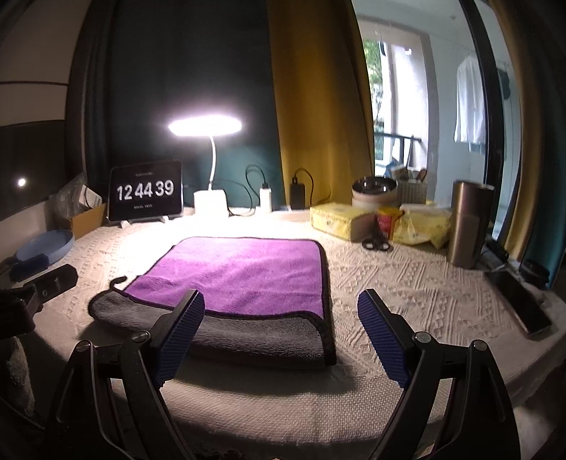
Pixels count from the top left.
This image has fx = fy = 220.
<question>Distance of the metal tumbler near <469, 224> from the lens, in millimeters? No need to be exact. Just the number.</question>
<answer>281</answer>
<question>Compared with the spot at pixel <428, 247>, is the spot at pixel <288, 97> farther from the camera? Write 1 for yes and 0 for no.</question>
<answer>1</answer>
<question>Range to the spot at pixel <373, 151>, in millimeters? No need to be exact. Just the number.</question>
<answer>568</answer>
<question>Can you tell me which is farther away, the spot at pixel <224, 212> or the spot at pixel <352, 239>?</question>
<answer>spot at pixel <224, 212></answer>
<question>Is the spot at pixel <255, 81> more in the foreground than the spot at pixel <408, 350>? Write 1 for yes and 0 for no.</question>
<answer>0</answer>
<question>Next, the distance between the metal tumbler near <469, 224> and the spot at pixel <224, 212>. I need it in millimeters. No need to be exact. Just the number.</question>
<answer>579</answer>
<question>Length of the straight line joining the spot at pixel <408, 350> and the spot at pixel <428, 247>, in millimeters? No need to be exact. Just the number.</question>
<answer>422</answer>
